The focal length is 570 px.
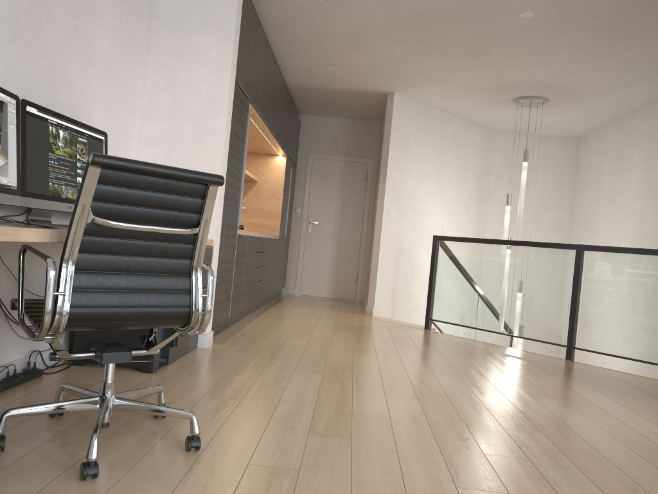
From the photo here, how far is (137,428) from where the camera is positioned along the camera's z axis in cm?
223

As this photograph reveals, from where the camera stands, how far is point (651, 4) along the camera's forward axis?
4.04 metres

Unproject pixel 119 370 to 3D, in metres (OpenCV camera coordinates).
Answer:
(-1.13, 0.67, 3.09)

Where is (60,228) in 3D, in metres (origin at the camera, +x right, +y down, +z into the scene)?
(-1.00, -0.07, 2.13)

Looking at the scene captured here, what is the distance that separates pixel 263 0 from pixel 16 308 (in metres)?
3.39

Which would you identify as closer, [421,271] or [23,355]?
[23,355]

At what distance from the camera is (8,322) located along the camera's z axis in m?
2.62

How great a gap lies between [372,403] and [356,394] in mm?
168

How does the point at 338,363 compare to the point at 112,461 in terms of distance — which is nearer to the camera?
the point at 112,461

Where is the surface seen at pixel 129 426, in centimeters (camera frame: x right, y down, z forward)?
(-78, 71, 224)

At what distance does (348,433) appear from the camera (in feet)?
7.89

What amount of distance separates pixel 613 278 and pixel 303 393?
3063 mm

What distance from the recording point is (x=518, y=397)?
11.0 ft

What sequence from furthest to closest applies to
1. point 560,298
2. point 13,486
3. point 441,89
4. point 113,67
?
point 441,89 > point 560,298 > point 113,67 > point 13,486

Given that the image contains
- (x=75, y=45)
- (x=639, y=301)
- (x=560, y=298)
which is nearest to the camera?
(x=75, y=45)

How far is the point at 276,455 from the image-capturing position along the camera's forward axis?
6.84 feet

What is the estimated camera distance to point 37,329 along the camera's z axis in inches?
72.9

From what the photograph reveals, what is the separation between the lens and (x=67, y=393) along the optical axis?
8.52ft

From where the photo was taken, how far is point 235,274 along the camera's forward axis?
4.77m

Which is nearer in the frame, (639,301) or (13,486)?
(13,486)

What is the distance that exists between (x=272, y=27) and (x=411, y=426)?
12.8ft

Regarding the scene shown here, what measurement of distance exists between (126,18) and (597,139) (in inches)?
252

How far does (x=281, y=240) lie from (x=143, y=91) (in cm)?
376
